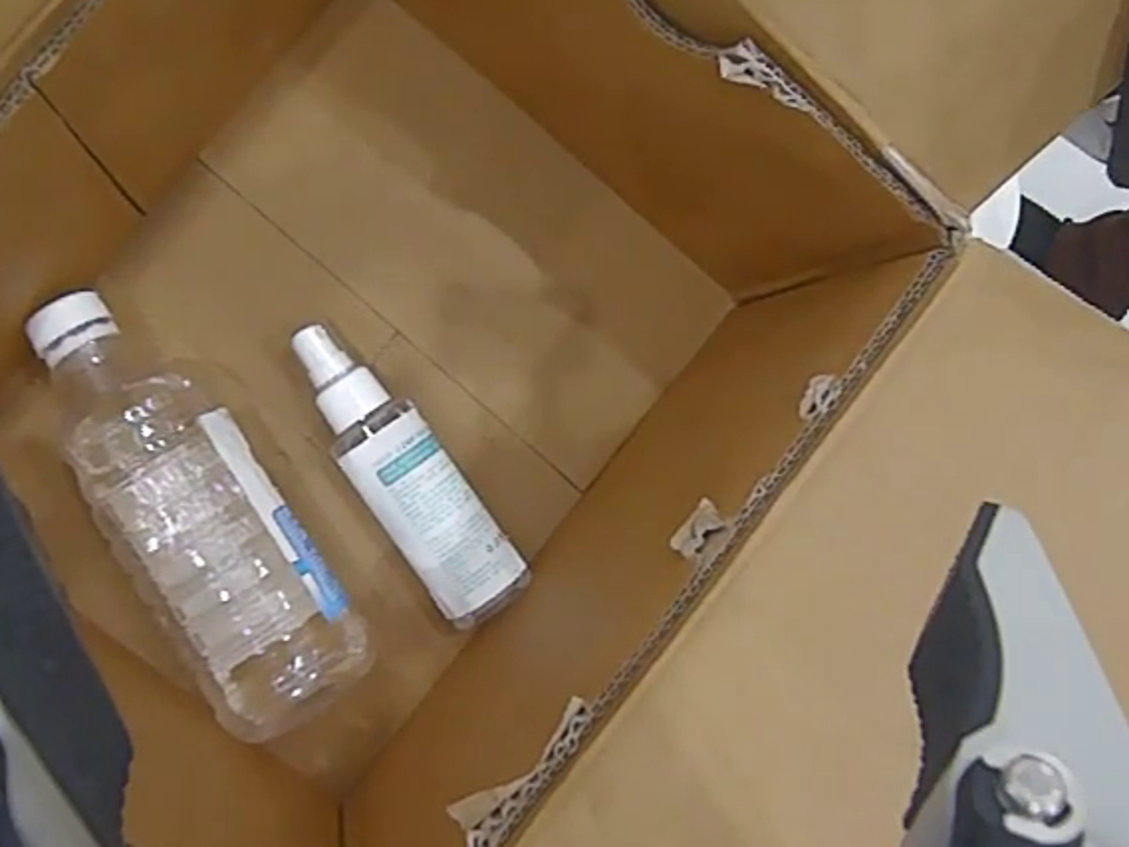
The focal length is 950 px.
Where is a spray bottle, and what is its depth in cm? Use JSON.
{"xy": [409, 488], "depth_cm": 38.6}
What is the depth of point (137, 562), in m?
0.36
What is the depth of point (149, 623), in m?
0.40
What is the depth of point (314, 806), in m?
0.39
